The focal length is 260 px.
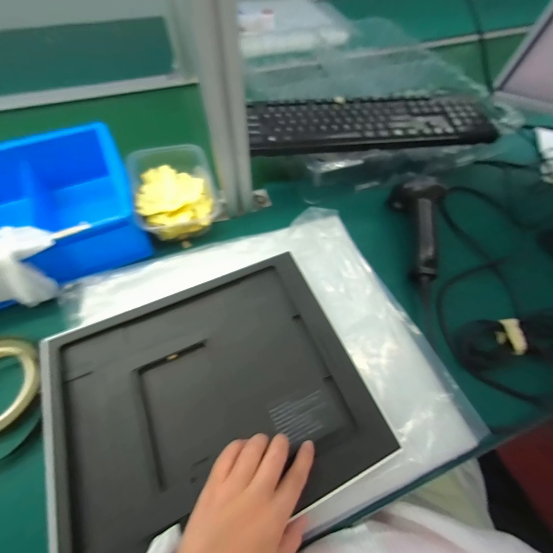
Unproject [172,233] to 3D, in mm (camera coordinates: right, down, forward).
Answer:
(-145, -60, 369)

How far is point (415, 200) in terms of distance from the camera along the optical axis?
384mm

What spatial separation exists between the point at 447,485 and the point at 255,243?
1.526 ft

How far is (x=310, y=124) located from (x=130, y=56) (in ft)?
4.234

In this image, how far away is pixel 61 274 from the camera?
32.4 cm

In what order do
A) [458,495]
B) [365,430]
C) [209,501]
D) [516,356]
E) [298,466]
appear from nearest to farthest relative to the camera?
[209,501], [298,466], [365,430], [516,356], [458,495]

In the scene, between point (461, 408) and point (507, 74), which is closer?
point (461, 408)

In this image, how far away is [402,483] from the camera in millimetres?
249

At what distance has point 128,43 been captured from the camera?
45.43 inches

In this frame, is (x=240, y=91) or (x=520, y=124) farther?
(x=520, y=124)

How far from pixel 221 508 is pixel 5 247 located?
0.317 metres

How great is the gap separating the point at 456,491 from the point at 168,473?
0.427 meters

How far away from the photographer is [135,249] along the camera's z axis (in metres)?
0.360

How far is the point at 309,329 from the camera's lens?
1.003 ft

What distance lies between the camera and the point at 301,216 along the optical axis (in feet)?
1.190

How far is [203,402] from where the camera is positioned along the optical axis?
0.888 ft

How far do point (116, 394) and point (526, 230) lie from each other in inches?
23.42

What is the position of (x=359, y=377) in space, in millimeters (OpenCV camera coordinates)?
(89, 108, 283)

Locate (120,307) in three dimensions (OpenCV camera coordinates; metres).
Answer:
(-0.189, 0.038, 0.322)

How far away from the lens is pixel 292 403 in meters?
0.269

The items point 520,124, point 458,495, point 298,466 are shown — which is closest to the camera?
point 298,466

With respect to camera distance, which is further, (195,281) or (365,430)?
(195,281)

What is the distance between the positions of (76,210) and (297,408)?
41.9cm
